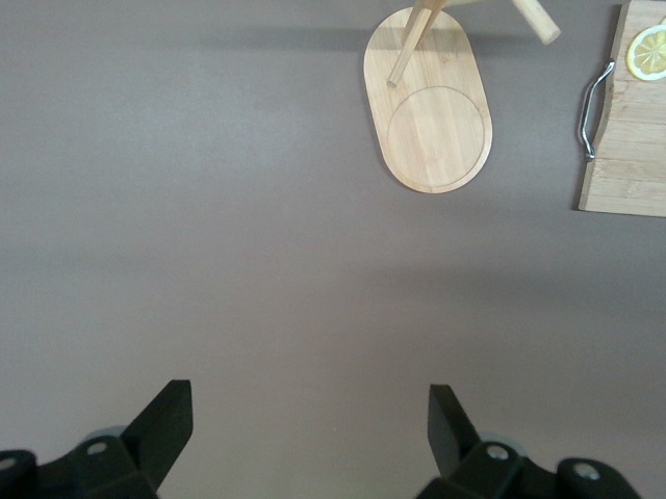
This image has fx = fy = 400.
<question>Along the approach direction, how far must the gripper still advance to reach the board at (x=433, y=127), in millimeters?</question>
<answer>345 mm</answer>
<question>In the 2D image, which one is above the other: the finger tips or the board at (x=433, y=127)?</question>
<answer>the board at (x=433, y=127)</answer>
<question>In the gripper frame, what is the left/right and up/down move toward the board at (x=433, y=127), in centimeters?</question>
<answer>12.8 cm right, then 18.7 cm up</answer>
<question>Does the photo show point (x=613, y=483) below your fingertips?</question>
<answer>yes</answer>
